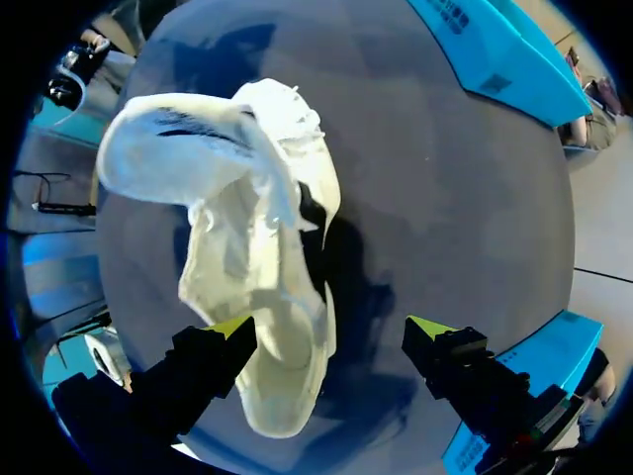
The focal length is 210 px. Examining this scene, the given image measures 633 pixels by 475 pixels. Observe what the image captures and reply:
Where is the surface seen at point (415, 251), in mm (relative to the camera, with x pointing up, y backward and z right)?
(-9, -204, 89)

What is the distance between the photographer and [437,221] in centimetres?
20.3

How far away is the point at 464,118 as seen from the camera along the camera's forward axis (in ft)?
0.638

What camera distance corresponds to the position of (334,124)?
0.195 meters

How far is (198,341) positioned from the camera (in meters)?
0.066

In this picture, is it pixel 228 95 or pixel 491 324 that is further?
pixel 491 324

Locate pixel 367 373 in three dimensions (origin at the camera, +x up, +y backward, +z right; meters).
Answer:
(-0.156, -0.213, 0.044)

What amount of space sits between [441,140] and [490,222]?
4.62 inches

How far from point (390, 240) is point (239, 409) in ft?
1.038

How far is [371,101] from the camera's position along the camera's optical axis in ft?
0.633

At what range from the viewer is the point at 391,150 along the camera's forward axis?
197 millimetres

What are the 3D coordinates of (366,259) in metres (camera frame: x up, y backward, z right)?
(-0.016, -0.204, 0.036)

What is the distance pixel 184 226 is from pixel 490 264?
14.74 inches

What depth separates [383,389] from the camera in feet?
0.706

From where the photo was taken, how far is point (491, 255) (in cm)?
20.6

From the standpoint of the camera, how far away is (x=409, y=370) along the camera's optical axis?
0.214 m

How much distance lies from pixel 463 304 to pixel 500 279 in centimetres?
7.3

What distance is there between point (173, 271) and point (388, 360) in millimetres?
280

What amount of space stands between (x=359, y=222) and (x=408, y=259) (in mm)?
65
